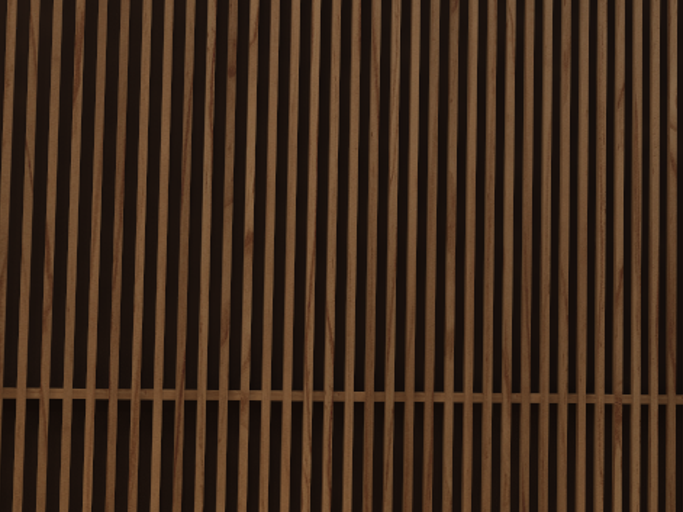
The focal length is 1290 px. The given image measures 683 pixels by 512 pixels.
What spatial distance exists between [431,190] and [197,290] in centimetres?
98

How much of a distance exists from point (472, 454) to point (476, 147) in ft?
4.02

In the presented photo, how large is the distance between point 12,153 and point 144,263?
2.00 ft

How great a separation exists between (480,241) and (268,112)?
3.18ft

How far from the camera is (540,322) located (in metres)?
5.09

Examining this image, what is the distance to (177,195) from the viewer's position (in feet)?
16.1

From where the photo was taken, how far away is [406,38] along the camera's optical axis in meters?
5.12

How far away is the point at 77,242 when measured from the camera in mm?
4832

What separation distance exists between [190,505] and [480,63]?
2.07 m

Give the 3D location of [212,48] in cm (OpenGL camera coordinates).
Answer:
(-48, 78, -493)

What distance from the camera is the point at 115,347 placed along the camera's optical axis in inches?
188

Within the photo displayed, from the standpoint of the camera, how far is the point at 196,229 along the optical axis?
4.91 m

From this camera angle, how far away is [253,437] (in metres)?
4.88

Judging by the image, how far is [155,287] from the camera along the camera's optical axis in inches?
192

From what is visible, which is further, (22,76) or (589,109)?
(589,109)

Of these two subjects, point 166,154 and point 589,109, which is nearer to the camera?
point 166,154

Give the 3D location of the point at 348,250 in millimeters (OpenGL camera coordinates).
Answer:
(30, 22, -4953)

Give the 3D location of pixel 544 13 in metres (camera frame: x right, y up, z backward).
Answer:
(0.82, 0.98, -5.20)

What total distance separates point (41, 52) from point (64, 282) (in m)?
0.84

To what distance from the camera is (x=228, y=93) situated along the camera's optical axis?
16.2 feet

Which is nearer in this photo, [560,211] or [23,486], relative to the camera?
[23,486]
